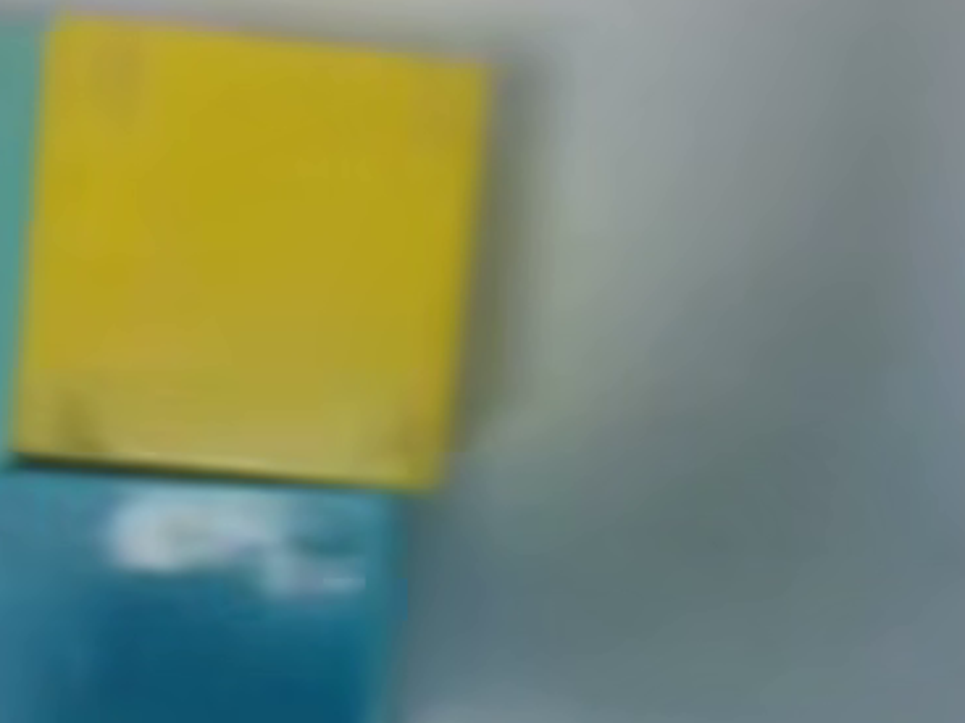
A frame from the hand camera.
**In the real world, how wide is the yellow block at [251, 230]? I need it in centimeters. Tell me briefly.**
Best guess: 4.0 cm.

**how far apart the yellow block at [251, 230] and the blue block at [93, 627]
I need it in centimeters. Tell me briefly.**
My estimate is 4.0 cm.

